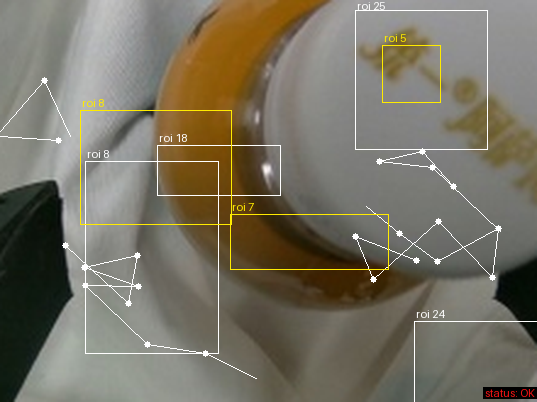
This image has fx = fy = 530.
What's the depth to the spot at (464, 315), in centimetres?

Approximately 18.3 centimetres.

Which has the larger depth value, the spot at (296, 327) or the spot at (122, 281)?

The spot at (296, 327).

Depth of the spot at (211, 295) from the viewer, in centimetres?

Approximately 20.2 centimetres.

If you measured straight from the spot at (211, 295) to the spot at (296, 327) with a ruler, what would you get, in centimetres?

Approximately 3.9 centimetres.

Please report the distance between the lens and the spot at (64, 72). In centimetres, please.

Approximately 16.3 centimetres.

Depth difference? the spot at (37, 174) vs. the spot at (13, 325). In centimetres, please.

Approximately 9.4 centimetres.

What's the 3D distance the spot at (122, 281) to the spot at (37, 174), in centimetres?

Approximately 5.9 centimetres.

